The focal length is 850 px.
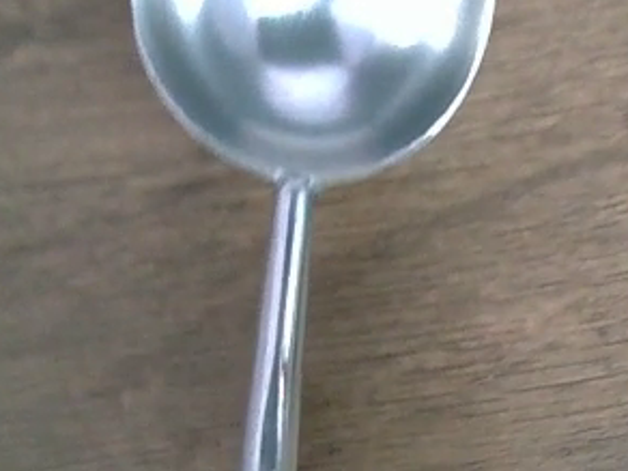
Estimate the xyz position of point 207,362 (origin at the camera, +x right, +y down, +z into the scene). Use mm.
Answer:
(-20, 24, 164)

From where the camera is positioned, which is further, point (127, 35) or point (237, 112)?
point (127, 35)

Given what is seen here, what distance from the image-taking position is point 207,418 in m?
0.162

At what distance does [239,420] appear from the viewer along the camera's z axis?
16.1cm

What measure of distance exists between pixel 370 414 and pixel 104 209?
0.066 meters

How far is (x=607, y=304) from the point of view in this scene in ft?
0.519

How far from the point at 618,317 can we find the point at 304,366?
0.061 m

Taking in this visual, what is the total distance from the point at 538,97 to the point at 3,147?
0.355 ft

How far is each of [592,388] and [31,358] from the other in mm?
108

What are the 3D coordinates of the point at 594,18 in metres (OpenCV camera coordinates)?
(0.058, -0.045, 0.171)

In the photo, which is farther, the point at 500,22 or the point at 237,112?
the point at 500,22

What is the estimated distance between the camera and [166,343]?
166 millimetres

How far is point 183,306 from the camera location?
0.167m

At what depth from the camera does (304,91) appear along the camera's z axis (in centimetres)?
15.2

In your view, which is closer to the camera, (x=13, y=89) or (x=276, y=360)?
(x=276, y=360)

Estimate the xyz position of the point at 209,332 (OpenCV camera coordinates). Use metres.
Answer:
(-0.020, 0.019, 0.165)

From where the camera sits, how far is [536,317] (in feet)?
0.522

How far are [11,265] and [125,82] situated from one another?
43mm

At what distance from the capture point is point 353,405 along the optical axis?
16.0 centimetres

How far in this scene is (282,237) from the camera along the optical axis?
155mm

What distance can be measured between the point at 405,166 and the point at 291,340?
0.042 m
